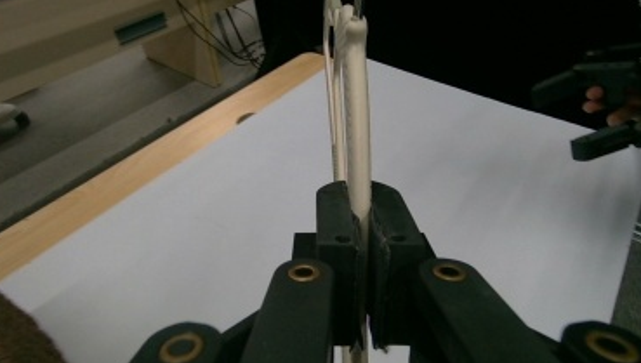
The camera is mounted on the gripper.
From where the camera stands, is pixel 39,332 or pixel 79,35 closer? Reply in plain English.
Pixel 39,332 is nearer the lens.
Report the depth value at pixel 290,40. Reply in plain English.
155.7 centimetres or so.
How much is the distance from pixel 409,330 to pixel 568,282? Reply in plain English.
Straight line: 36.6 centimetres.
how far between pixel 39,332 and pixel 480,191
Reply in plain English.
It's about 46.8 centimetres.
